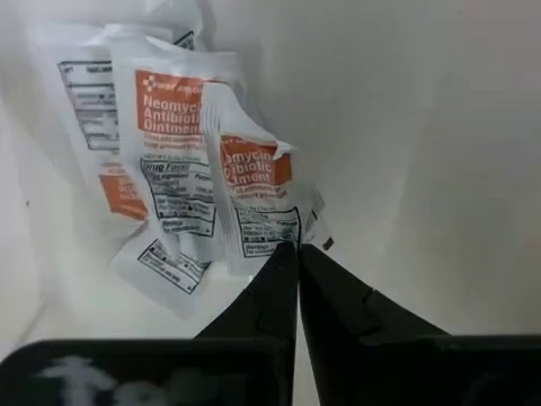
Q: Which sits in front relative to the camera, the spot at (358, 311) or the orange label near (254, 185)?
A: the spot at (358, 311)
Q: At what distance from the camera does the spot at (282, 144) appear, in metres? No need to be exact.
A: 0.10 m
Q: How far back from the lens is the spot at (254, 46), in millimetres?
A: 100 mm
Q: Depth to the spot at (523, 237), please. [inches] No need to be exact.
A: 5 in
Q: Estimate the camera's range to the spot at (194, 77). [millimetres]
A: 89 mm
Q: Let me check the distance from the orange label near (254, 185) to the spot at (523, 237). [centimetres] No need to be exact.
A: 10 cm
